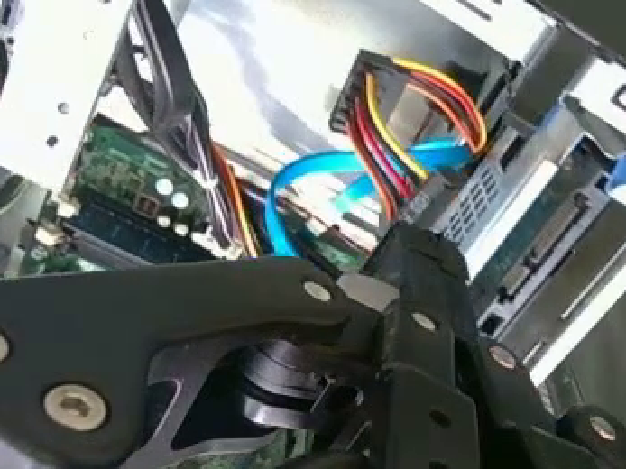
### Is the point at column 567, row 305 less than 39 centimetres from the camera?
yes

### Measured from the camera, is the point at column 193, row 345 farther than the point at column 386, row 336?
no

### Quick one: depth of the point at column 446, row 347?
11.7 centimetres

